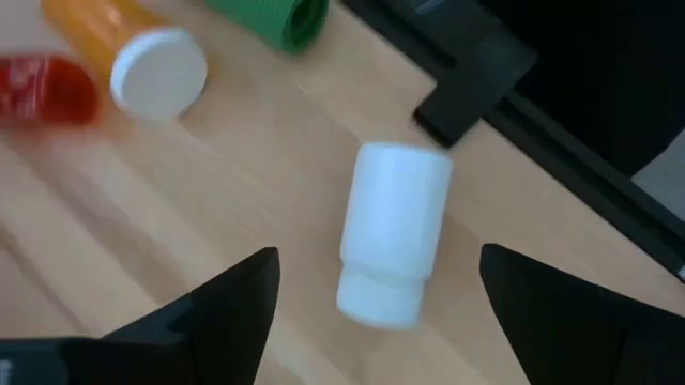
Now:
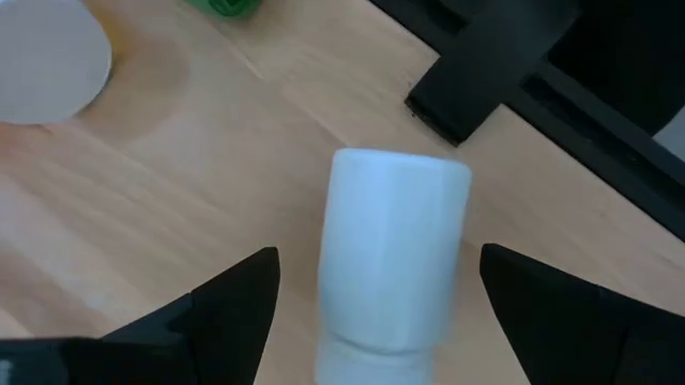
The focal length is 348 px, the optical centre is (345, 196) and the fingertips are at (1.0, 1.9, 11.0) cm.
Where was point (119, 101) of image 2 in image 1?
[207, 107]
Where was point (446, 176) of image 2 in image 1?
[433, 165]
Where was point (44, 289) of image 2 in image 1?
[143, 243]
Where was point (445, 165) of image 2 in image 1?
[432, 157]
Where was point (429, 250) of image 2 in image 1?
[419, 215]
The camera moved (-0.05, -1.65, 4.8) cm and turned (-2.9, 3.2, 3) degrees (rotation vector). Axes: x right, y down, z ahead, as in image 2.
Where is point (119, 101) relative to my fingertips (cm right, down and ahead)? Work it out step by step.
In image 1: (207, 107)
Lens distortion: small
Without the rotation = (207, 107) rotated by (2.9, -3.2, -3) degrees = (177, 94)
Shift in x = 177 - 119 = 58 px
Pixels from centre = 177 - 345 = -168 px
Depth = (focal length * move right - pixels from centre * move ahead) / shift = (348 * (-0.05) - (-168) * 4.8) / 58 = (-17.4 - (-806.4)) / 58 = 789 / 58 = 13.6 cm
Right of the camera ~ -9.0 cm
Down from the camera ~ -3.8 cm
Offset = (right, down, depth) - fingertips = (-9.0, -3.8, 13.6) - (1.0, 1.9, 11.0) = (-10.0, -5.7, 2.6) cm
Between the fingers? no
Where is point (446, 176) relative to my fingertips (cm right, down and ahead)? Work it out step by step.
In image 1: (433, 165)
Lens distortion: small
Without the rotation = (433, 165) rotated by (2.9, -3.2, -3) degrees = (411, 144)
Shift in x = 411 - 446 = -35 px
Pixels from centre = 411 - 345 = 66 px
Depth = (focal length * move right - pixels from centre * move ahead) / shift = (348 * (-0.05) - 66 * 4.8) / (-35) = (-17.4 - 316.8) / (-35) = -334.2 / (-35) = 9.5 cm
Right of the camera = (x - centre x) * depth / focal length = (446 - 345) * 9.5 / 348 = 2.8 cm
Down from the camera = (y - centre y) * depth / focal length = (176 - 196) * 9.5 / 348 = -0.5 cm
Offset = (right, down, depth) - fingertips = (2.8, -0.5, 9.5) - (1.0, 1.9, 11.0) = (1.8, -2.4, -1.5) cm
Between the fingers? no
